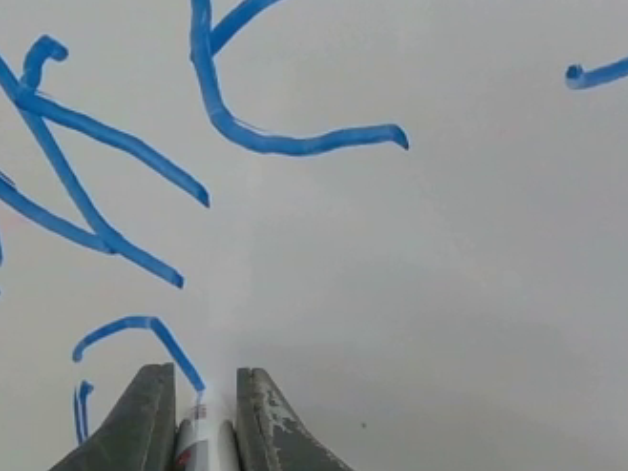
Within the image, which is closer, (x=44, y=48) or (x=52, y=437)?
(x=44, y=48)

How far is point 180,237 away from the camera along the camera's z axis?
169 millimetres

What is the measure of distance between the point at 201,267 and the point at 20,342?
0.149 feet

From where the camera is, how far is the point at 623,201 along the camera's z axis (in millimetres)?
167

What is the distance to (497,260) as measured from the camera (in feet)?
0.562

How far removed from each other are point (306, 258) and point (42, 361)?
6.4 centimetres

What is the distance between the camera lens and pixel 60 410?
0.185 m

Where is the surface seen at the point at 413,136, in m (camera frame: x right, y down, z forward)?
(0.018, -0.019, 0.162)

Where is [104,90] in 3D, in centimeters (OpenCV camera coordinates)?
(-4.1, -2.8, 15.8)

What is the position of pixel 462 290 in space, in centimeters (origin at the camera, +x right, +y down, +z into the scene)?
(3.0, 1.1, 17.4)

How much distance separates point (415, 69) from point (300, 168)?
0.029 metres

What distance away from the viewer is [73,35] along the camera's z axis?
0.504 ft

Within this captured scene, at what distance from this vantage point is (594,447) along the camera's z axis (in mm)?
187

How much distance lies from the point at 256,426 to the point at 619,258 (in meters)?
0.094

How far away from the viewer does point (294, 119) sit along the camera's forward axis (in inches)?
6.32

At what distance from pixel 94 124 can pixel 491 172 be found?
0.078m

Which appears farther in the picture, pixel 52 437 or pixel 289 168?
pixel 52 437

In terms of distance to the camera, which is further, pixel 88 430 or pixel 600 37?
pixel 88 430

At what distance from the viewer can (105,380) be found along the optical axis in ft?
0.597

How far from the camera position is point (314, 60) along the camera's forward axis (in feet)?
0.513
